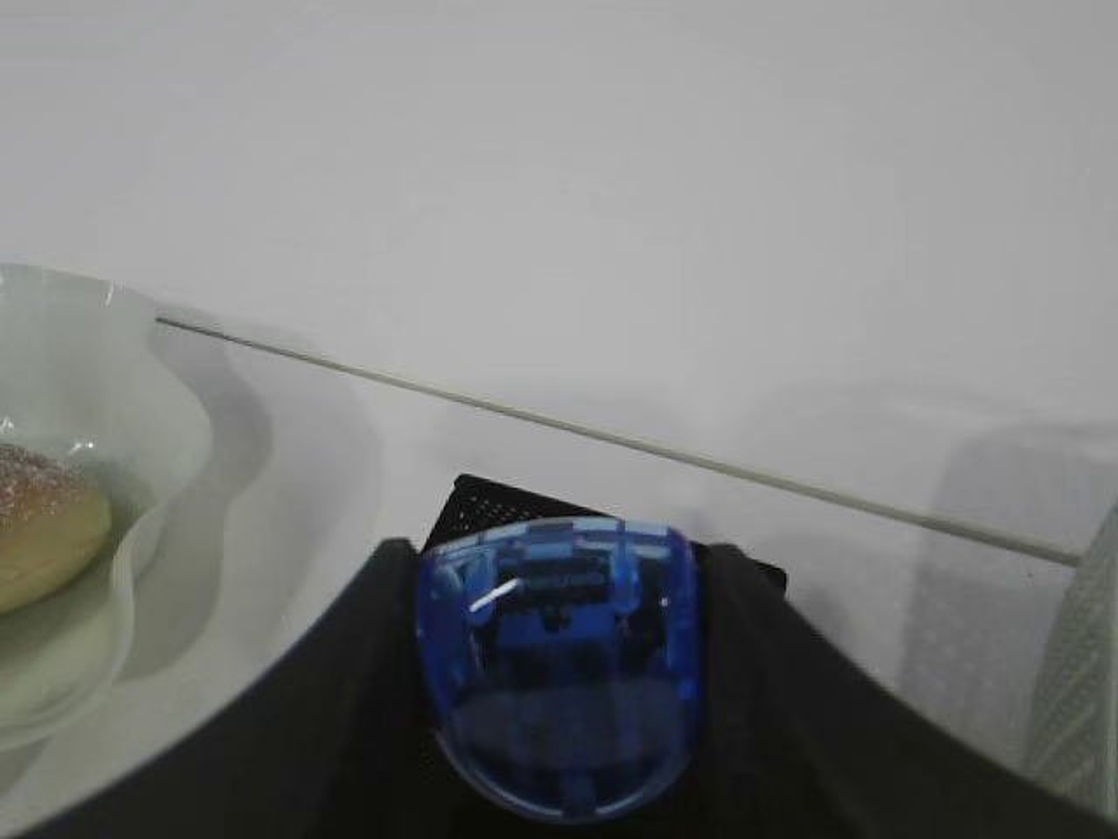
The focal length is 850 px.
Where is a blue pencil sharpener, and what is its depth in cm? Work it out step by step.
Pixel: (556, 624)
Opposite edges: (427, 680), (700, 662)
Size in the image = √((700 − 427)² + (680 − 662)²) = 274 px
Physical size ≈ 3.4 cm
Distance = focal length × physical size / size in the image = 850 × 3.4 / 274 = 10.5 cm
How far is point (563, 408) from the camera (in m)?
0.330
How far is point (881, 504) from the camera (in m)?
0.294
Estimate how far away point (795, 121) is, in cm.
42.8
